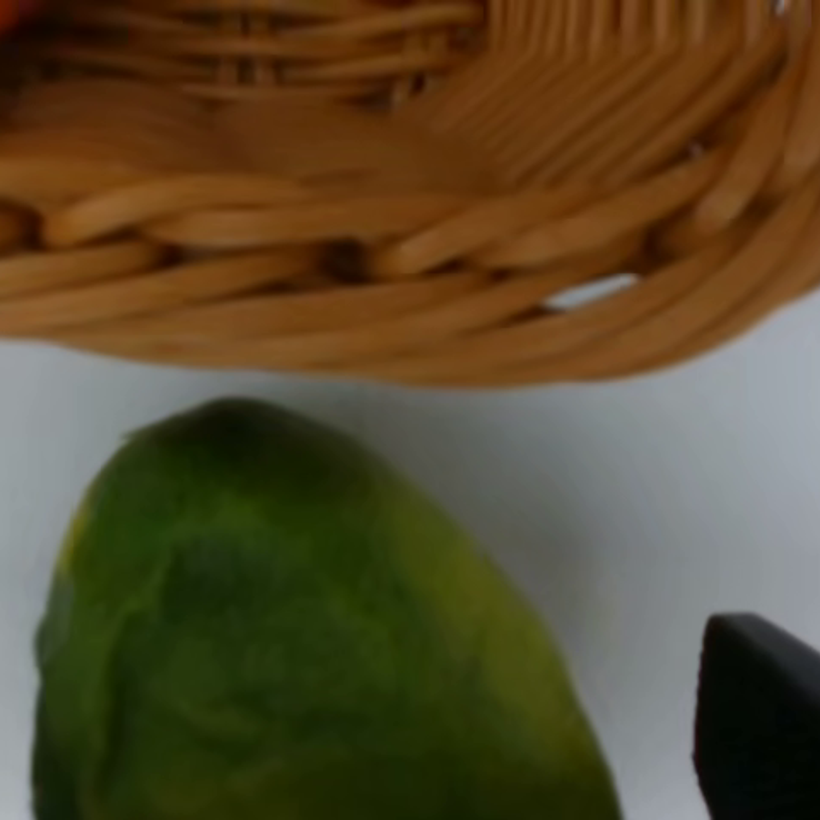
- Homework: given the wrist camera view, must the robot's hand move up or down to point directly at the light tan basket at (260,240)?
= up
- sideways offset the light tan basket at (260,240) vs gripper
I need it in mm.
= left 7
